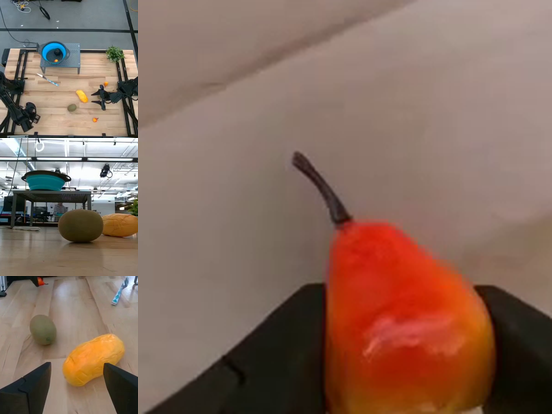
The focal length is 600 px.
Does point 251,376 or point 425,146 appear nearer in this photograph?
point 251,376

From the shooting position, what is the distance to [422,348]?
84mm

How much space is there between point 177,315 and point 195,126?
0.129 feet

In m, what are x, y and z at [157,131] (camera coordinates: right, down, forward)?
(-0.036, -0.015, 0.115)

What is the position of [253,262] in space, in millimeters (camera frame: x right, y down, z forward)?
(-19, 11, 121)

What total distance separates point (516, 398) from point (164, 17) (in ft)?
0.291

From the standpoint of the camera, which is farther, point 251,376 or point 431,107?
point 431,107

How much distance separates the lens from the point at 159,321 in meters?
0.123

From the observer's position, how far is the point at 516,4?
11.1 centimetres

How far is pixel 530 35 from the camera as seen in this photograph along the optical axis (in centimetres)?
11.2

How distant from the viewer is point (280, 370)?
7.1 cm

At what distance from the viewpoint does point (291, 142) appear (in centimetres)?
11.6

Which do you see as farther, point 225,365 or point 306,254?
point 306,254

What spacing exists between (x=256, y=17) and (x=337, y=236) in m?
0.043

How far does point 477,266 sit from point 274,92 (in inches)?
2.10

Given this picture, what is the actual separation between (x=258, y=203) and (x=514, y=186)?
0.051 m

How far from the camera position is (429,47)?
0.113 metres

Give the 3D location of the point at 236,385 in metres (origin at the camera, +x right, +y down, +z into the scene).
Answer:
(-0.012, 0.020, 0.067)

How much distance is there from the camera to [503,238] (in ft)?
0.396

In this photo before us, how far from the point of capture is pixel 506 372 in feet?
0.283

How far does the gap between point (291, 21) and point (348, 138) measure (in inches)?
0.96
